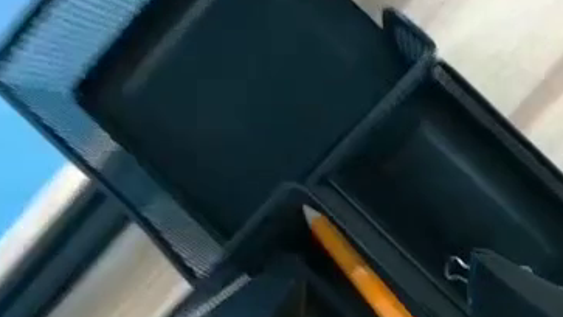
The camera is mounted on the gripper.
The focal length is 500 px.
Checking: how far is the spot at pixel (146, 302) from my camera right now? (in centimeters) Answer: About 22.7 centimetres
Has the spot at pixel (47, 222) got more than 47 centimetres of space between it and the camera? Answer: No
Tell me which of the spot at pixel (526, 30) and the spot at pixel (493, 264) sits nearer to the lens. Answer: The spot at pixel (493, 264)
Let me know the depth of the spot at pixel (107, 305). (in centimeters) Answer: About 23.5 centimetres
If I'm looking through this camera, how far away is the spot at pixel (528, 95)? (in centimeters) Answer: About 18.6 centimetres
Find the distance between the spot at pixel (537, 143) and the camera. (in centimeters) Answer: About 18.3 centimetres
